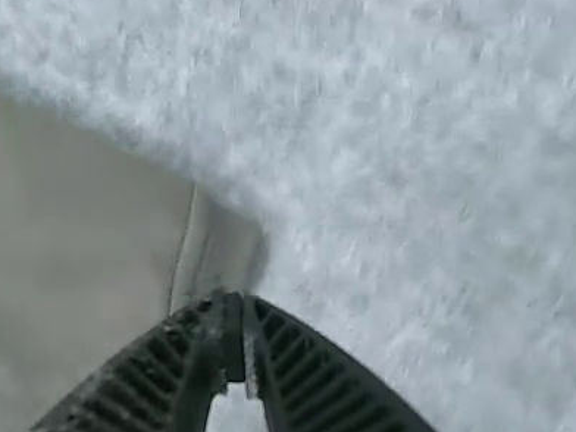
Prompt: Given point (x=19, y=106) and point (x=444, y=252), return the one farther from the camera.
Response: point (x=444, y=252)

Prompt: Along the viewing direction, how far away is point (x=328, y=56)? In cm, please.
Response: 21.6

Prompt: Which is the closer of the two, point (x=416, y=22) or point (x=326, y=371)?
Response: point (x=326, y=371)

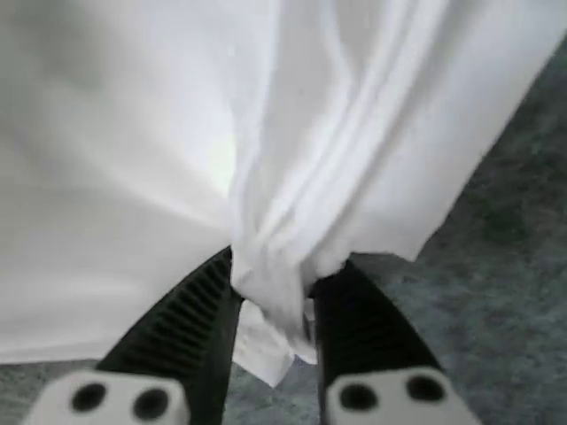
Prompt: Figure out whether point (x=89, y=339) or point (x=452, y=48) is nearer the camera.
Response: point (x=452, y=48)

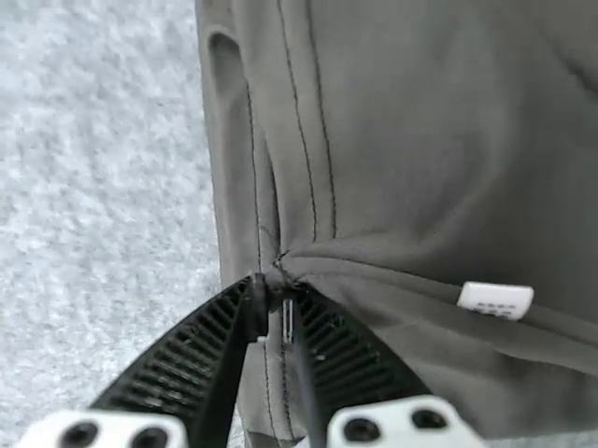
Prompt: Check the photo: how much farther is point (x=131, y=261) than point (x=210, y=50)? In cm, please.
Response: 2.7

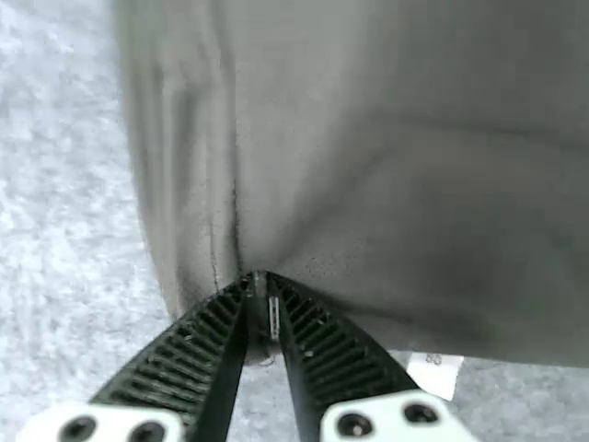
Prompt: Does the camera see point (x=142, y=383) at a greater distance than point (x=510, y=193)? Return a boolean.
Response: false

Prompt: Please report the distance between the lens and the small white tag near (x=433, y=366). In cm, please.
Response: 12.6

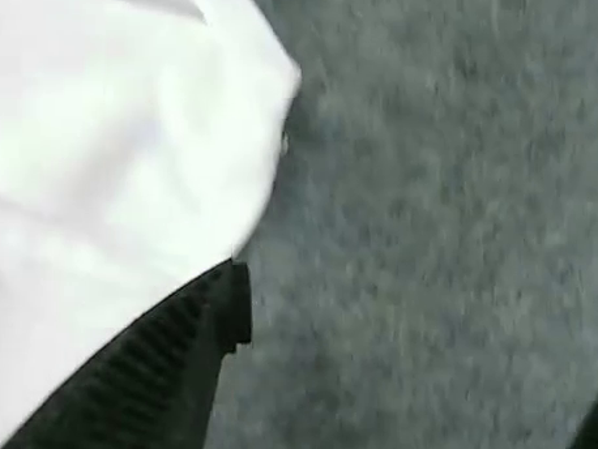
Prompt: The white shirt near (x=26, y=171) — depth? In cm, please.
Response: 16.8

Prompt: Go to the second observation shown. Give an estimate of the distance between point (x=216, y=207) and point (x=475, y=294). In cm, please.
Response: 8.1

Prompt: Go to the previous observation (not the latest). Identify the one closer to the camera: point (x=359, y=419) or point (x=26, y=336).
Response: point (x=359, y=419)

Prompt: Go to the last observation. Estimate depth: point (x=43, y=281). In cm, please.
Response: 17.2

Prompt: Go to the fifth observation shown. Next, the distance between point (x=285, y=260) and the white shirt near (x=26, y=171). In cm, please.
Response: 8.4

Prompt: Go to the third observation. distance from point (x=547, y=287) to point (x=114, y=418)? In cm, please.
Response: 12.8

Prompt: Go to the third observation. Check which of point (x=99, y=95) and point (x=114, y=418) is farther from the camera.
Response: point (x=99, y=95)

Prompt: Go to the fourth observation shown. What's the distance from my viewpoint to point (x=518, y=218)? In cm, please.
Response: 10.9

